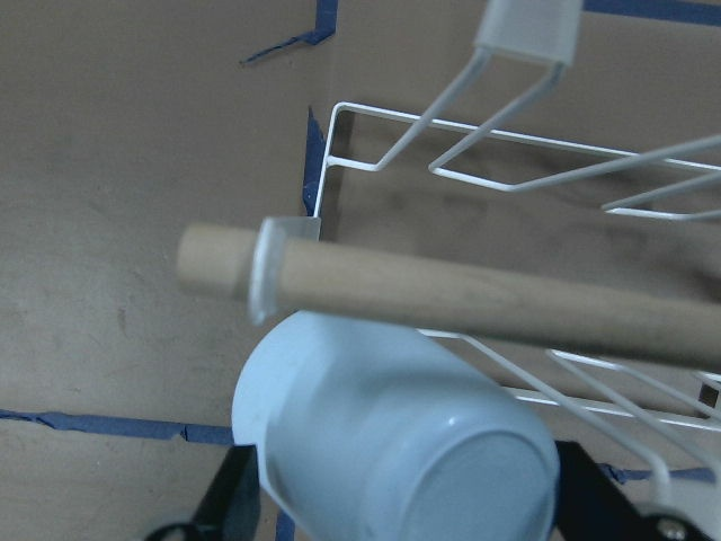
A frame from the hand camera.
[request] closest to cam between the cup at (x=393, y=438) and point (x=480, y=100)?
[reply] the cup at (x=393, y=438)
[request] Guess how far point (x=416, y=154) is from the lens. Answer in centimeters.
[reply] roughly 26.1 cm
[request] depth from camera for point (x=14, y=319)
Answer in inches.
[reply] roughly 10.6 in
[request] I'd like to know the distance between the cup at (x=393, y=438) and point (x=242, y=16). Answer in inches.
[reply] roughly 8.9 in
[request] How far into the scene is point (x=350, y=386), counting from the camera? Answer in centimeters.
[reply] roughly 13.0 cm
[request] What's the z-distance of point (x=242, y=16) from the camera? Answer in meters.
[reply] roughly 0.254 m
